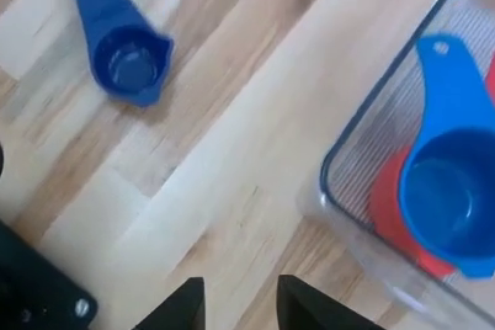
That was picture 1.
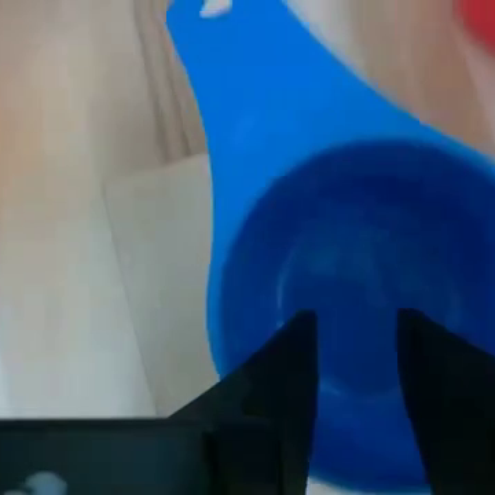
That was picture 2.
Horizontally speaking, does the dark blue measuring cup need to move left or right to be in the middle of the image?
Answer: Left.
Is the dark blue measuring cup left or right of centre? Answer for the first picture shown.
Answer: Left.
